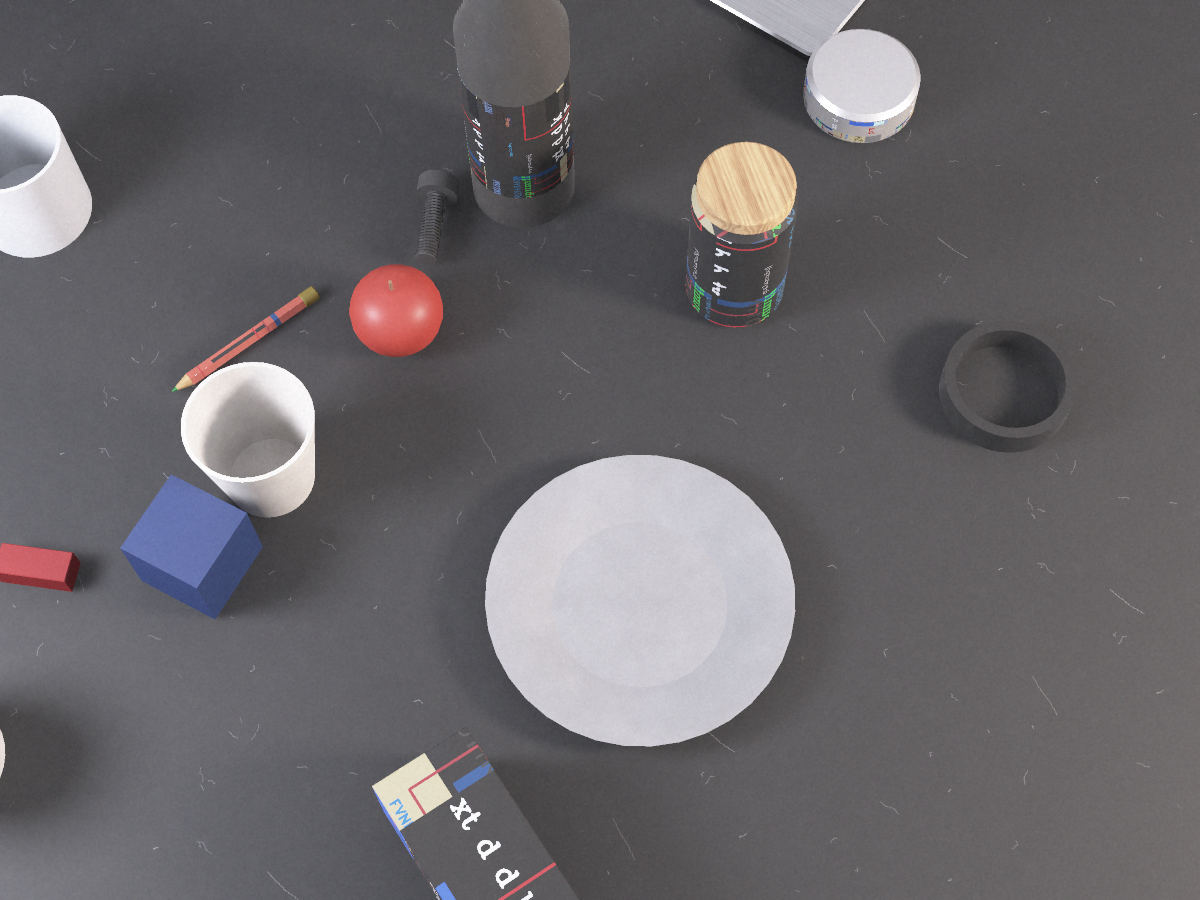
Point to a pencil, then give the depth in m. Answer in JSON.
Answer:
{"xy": [248, 338], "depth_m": 1.294}

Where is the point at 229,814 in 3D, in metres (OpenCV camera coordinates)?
(-0.236, 0.232, 1.160)

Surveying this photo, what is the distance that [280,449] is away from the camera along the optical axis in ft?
4.145

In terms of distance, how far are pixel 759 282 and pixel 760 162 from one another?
88 millimetres

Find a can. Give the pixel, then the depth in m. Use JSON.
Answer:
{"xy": [861, 85], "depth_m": 1.352}

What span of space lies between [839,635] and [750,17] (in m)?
0.501

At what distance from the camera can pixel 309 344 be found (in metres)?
1.303

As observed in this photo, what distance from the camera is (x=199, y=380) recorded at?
4.216 feet

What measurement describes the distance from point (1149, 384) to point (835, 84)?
0.317 m

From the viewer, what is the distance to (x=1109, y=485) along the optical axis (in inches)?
49.28

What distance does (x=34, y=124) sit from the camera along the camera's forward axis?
1.318m

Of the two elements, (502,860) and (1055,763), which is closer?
(502,860)

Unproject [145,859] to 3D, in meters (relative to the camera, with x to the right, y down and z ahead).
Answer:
(-0.287, 0.258, 1.148)

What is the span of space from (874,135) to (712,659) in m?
0.428

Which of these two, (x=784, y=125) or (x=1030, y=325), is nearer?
(x=1030, y=325)

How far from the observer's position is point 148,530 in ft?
3.867

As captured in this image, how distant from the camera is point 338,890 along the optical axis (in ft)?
3.736

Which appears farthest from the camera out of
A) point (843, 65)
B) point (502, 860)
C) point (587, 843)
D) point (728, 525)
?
point (843, 65)

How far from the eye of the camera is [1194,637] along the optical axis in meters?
1.205
